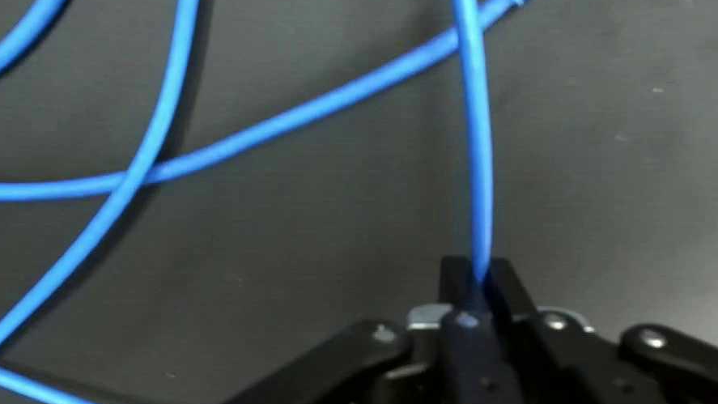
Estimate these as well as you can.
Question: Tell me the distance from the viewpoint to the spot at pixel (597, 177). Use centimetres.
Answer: 21.4 cm

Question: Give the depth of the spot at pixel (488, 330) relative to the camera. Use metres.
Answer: 0.123 m

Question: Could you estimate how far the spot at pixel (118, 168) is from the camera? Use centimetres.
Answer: 20.7 cm

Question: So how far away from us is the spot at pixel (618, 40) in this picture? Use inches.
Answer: 7.7 in

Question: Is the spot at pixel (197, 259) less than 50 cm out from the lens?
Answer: yes

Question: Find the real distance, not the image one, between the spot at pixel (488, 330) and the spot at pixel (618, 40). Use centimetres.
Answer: 12.2 cm

